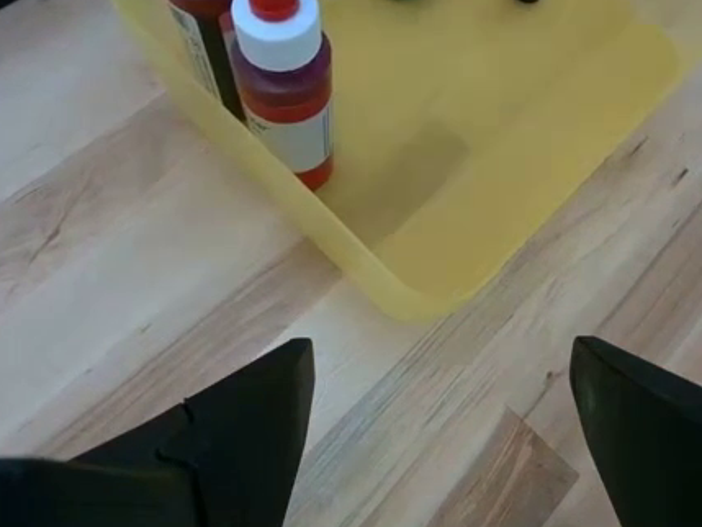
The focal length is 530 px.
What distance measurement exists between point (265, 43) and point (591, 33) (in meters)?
0.221

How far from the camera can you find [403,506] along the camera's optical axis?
207 mm

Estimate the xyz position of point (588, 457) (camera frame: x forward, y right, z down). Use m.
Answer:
(0.214, 0.100, 0.082)

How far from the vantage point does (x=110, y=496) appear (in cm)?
4.7

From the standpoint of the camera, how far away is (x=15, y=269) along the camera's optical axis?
0.238m

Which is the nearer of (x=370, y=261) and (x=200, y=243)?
(x=370, y=261)

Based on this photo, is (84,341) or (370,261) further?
(84,341)

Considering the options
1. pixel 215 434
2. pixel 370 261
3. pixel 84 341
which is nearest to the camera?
pixel 215 434

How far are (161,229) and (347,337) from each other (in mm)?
97

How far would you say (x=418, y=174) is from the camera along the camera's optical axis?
10.17 inches

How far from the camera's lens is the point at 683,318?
0.236 meters

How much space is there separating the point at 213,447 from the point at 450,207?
0.670 feet

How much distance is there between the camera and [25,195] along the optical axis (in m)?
0.251

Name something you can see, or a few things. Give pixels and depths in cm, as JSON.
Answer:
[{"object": "mat", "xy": [442, 447], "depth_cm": 21.5}]

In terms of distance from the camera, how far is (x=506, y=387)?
224 mm

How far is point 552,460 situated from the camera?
214mm

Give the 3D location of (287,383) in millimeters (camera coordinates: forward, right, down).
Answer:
(89, -10, 20)

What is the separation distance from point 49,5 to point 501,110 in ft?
0.789
